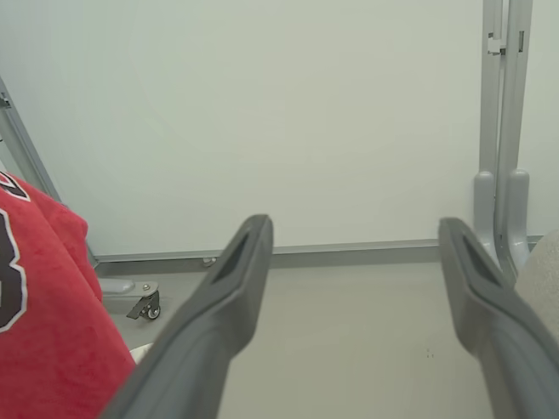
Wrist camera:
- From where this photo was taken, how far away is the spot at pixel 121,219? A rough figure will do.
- 104 cm.
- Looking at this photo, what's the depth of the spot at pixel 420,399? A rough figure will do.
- 66 cm.
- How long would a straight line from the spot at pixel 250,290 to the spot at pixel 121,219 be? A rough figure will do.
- 102 cm.
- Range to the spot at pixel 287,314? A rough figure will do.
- 90 cm.
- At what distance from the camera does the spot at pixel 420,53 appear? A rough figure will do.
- 70 cm.
